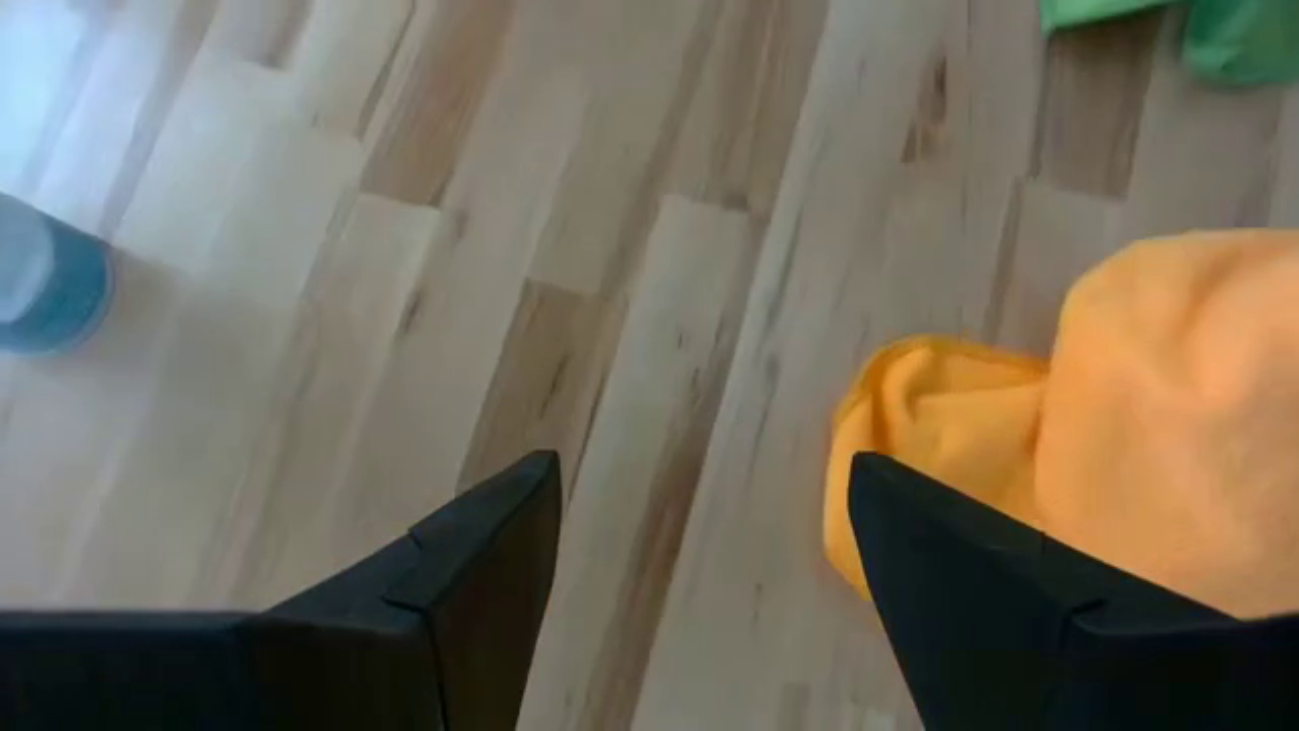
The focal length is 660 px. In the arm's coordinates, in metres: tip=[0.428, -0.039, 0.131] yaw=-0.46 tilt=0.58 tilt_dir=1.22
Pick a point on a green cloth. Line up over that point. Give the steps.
Green cloth: at (1255, 51)
Where the gripper would land: (710, 509)
Gap right in the picture ≈ 0.214 m
Gap up in the picture ≈ 0.171 m
Picture right, in the arm's axes = (cos(yaw), sin(yaw)) = (cos(-0.46), sin(-0.46)) = (0.896, -0.444)
Picture up, in the arm's axes = (-sin(yaw), cos(yaw)) = (0.444, 0.896)
Move = gap right · picture right + gap up · picture up = 0.214 · (0.896, -0.444) + 0.171 · (0.444, 0.896) = (0.268, 0.058) m
New position = tip + move = (0.428, -0.039) + (0.268, 0.058) = (0.696, 0.019) m
Length of the move = √(0.268² + 0.058²) = 0.274 m
Lined up already (within 0.02 m)? 0.274 ≥ 0.02, so no
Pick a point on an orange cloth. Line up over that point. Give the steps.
Orange cloth: at (1125, 445)
Where the gripper would land: (710, 509)
Gap right in the picture ≈ 0.131 m
Gap up in the picture ≈ 0.017 m
Picture right, in the arm's axes = (cos(yaw), sin(yaw)) = (cos(-0.46), sin(-0.46)) = (0.896, -0.444)
Picture up, in the arm's axes = (-sin(yaw), cos(yaw)) = (0.444, 0.896)
Move = gap right · picture right + gap up · picture up = 0.131 · (0.896, -0.444) + 0.017 · (0.444, 0.896) = (0.125, -0.043) m
New position = tip + move = (0.428, -0.039) + (0.125, -0.043) = (0.553, -0.082) m
Length of the move = √(0.125² + (-0.043)²) = 0.132 m
Lined up already (within 0.02 m)? 0.132 ≥ 0.02, so no
